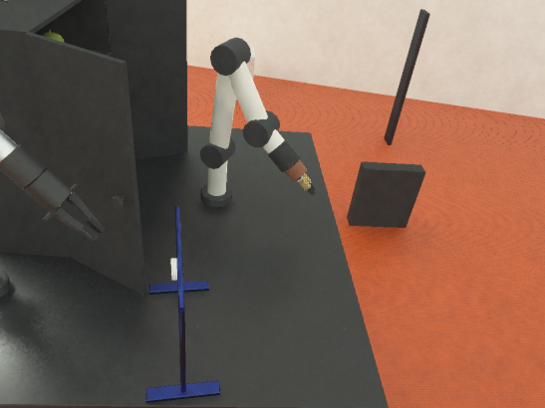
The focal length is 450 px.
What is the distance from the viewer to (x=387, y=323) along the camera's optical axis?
7.319 feet

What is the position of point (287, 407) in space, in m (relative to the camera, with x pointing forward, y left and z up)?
(0.997, -0.033, -0.449)

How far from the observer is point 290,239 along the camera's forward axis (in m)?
1.446

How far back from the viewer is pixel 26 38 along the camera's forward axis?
0.897m

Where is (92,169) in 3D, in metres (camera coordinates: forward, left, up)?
(1.018, 0.415, 0.079)

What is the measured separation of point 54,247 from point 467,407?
174.4 cm

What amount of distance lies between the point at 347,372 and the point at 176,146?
3.550ft

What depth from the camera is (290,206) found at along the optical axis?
1.587m

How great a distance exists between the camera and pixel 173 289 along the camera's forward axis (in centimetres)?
121.2

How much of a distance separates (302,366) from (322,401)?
0.093 metres

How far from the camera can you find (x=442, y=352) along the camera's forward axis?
83.89 inches

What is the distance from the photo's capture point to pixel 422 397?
1935 millimetres

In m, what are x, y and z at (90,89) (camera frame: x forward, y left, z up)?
(0.887, 0.366, 0.231)

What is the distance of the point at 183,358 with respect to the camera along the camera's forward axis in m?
0.909

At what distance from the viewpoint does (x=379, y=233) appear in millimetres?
2792
